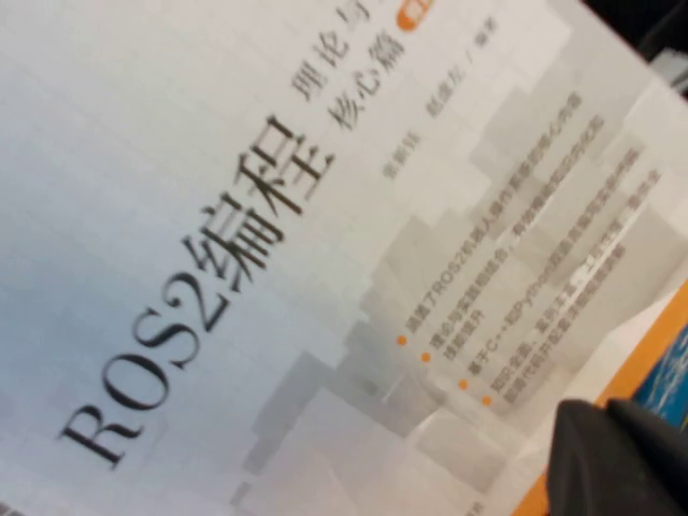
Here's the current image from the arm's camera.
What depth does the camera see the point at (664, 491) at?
85 mm

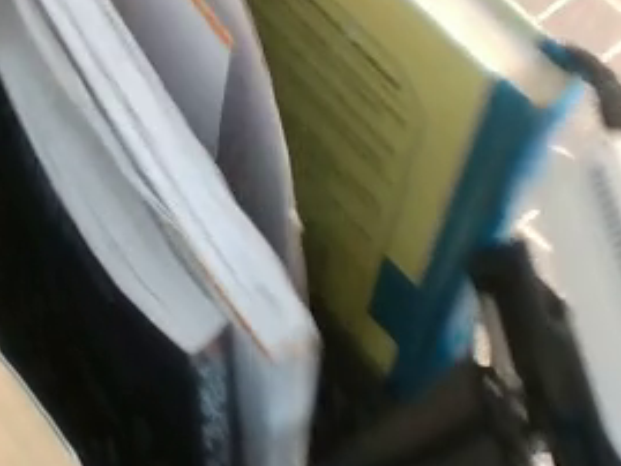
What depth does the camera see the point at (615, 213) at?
301 mm

